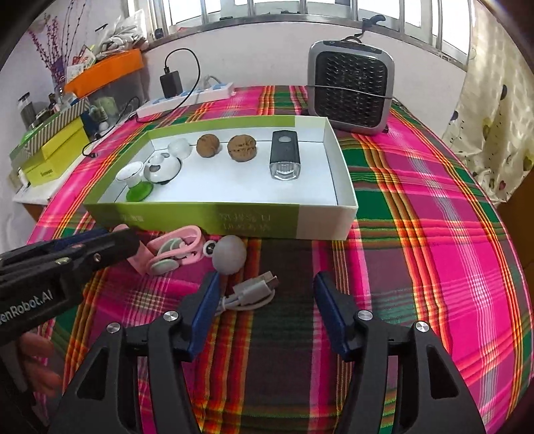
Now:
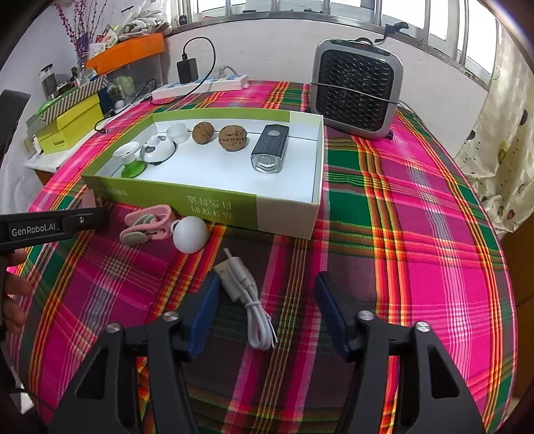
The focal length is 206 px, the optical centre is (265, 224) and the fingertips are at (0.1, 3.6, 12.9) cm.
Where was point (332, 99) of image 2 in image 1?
[331, 100]
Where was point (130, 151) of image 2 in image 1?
[136, 172]
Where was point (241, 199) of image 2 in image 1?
[277, 210]
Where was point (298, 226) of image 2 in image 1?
[335, 229]
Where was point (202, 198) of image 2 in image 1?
[237, 213]
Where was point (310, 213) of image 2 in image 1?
[346, 215]
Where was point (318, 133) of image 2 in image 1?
[325, 135]
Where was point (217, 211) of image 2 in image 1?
[253, 225]
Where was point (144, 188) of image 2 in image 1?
[163, 210]
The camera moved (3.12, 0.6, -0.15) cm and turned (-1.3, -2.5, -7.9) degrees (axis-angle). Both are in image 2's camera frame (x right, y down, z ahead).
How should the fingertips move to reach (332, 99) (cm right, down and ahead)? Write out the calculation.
Match in image 1: (331, 100)
Lens distortion: too large to triangulate
Estimated depth ≈ 21.7 cm
Right of the camera ≈ 8.5 cm
Down from the camera ≈ -15.8 cm
From the fingertips = (right, down, depth) - fingertips = (8.5, -15.8, 21.7) - (0.1, 3.6, 12.9) = (8.4, -19.4, 8.8) cm
If I closed now, would that point be between the fingertips? no
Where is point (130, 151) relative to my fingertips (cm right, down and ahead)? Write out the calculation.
Match in image 1: (136, 172)
Lens distortion: too large to triangulate
Estimated depth ≈ 17.1 cm
Right of the camera ≈ -14.0 cm
Down from the camera ≈ -7.6 cm
From the fingertips = (right, down, depth) - fingertips = (-14.0, -7.6, 17.1) - (0.1, 3.6, 12.9) = (-14.1, -11.2, 4.2) cm
If I closed now, would that point be between the fingertips? no
